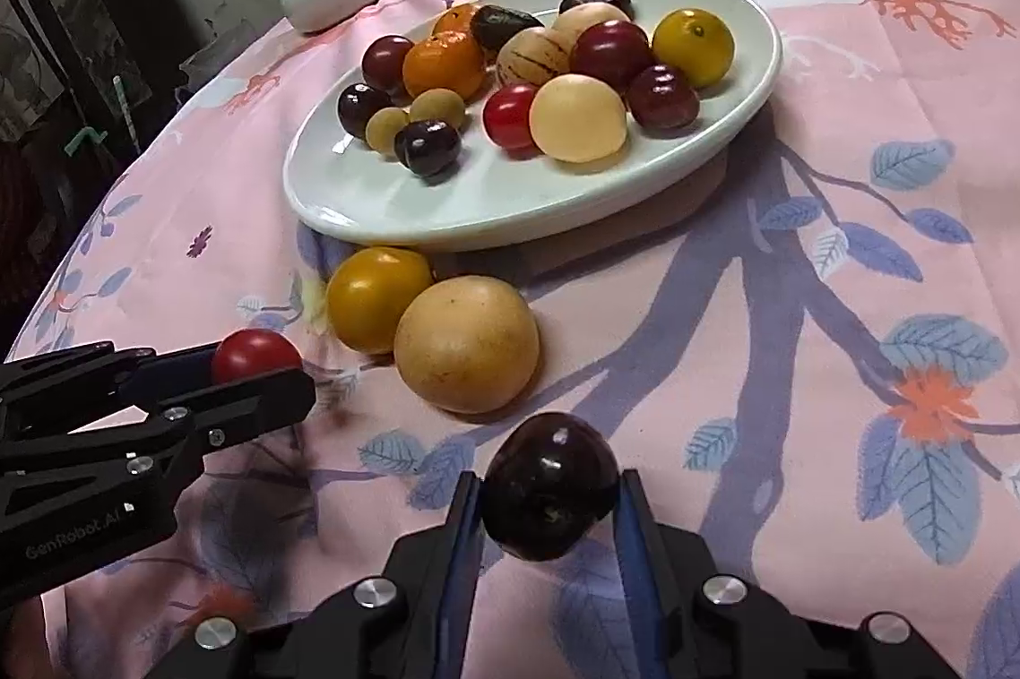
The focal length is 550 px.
Question: the dark plum at (x=551, y=499) how wide
[cm]
Answer: 3.2 cm

Question: How far back from the lens is the tablecloth at (x=963, y=194)? [cm]
Answer: 16.3 cm

